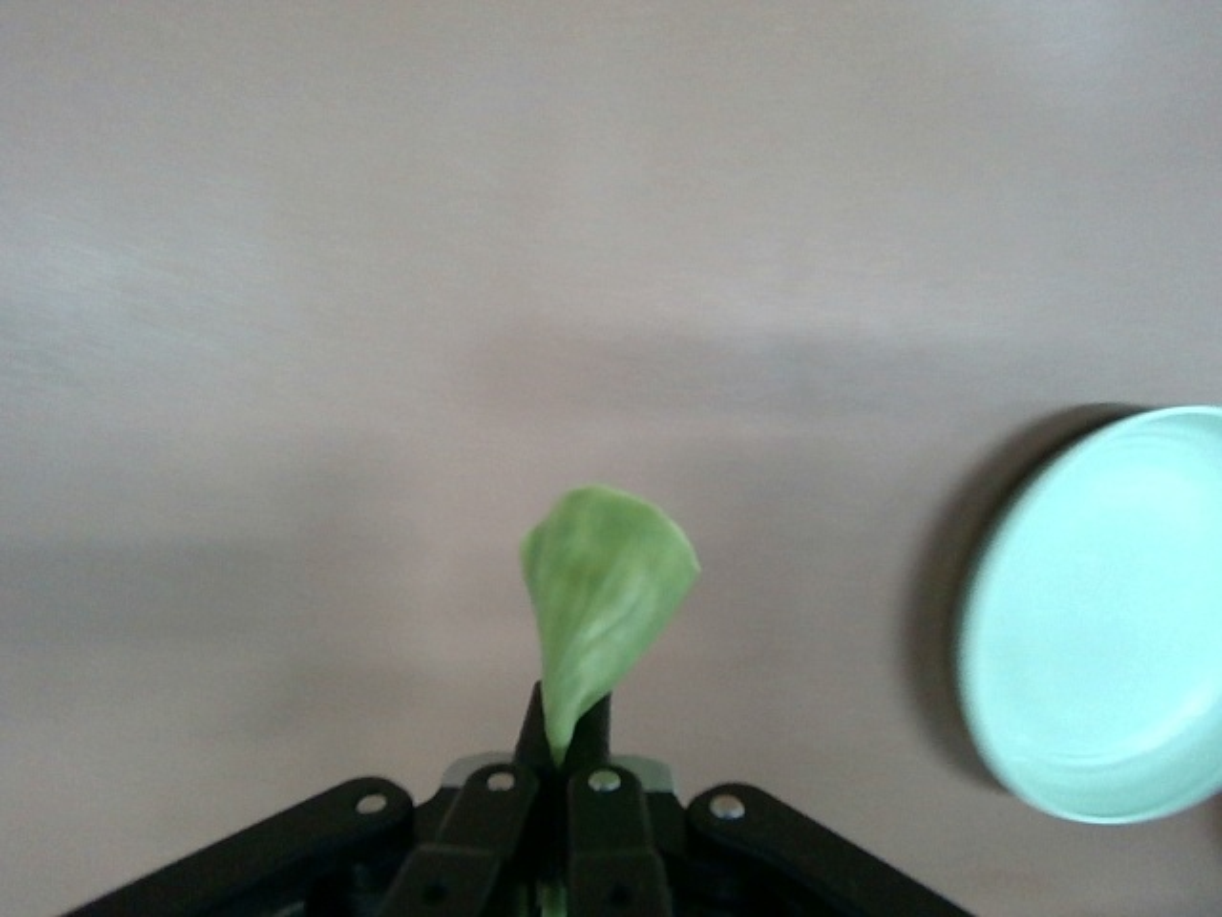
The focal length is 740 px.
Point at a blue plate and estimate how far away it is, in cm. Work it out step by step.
Position in the image: (1093, 600)
Edge pixels: (1089, 436), (1089, 820)
Size in pixels = 820 - 436 = 384 px
Physical size ≈ 17.7 cm
Distance from the camera = focal length × physical size / size in pixels = 740 × 17.7 / 384 = 34.1 cm
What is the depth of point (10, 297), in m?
0.237
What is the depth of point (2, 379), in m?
0.240
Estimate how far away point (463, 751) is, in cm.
29.4
